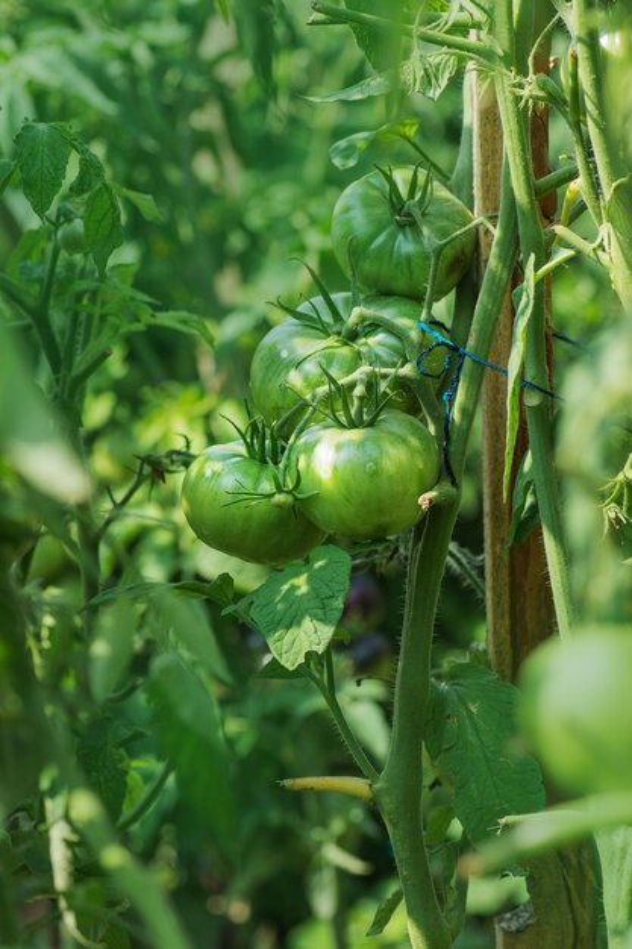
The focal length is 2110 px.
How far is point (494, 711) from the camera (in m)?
1.026
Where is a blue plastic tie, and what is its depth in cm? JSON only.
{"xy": [456, 381], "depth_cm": 103.8}
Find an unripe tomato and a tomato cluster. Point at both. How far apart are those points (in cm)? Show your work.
Unripe tomato: at (367, 475), depth ~ 94.6 cm
Tomato cluster: at (340, 388), depth ~ 96.6 cm
Gap across the image ~ 4.1 cm
Depth gap = 96.6 - 94.6 = 2.0 cm
Straight-line distance = sqrt(gap across the image**2 + depth gap**2) = sqrt(4.1**2 + 2.0**2) = 4.6 cm
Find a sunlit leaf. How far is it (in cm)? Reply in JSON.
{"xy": [481, 749], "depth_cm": 101.2}
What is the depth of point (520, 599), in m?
1.116
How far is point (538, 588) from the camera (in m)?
1.117
